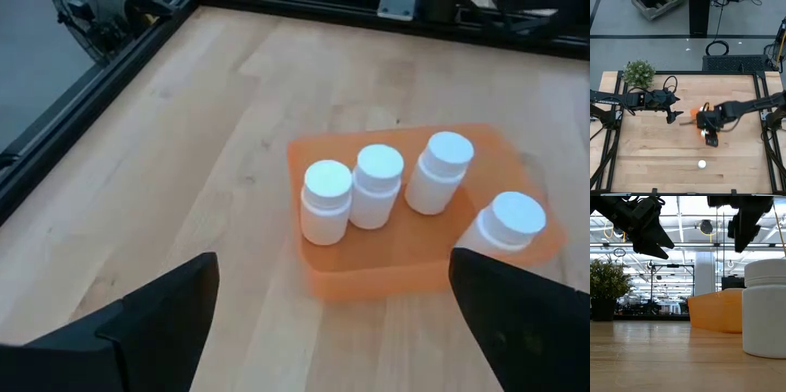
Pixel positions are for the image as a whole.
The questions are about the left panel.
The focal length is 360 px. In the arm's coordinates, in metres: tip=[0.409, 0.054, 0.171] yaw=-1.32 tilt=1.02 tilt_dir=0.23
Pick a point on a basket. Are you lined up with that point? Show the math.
Basket: pixel (385, 276)
Where the gripper would land if lowered vertically: (306, 380)
Gap right in the image ≈ 0.055 m
Gap up in the image ≈ 0.061 m
Image right, in the arm's axes = (cos(yaw), sin(yaw)) = (cos(-1.32), sin(-1.32)) = (0.248, -0.969)
Image up, in the arm's axes = (-sin(yaw), cos(yaw)) = (0.969, 0.248)
Move = gap right × image right + gap up × image up = 0.055 × (0.248, -0.969) + 0.061 × (0.969, 0.248) = (0.073, -0.038) m
Target = tip + move = (0.409, 0.054) + (0.073, -0.038) = (0.482, 0.016) m
Length of the move = √(0.073² + (-0.038)²) = 0.082 m
Lined up (within 0.02 m)? 0.082 ≥ 0.02, so no
